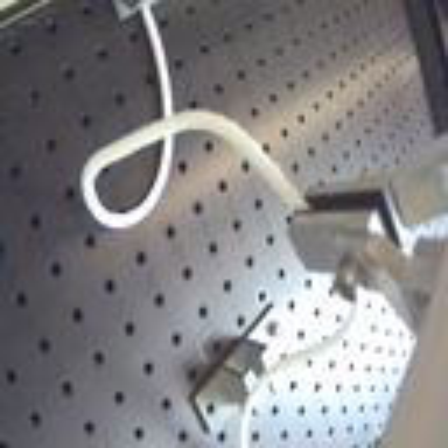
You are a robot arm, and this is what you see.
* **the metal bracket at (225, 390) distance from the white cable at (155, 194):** 11.9 centimetres
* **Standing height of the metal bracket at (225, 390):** 2.8 centimetres
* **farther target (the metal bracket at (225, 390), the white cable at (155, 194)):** the metal bracket
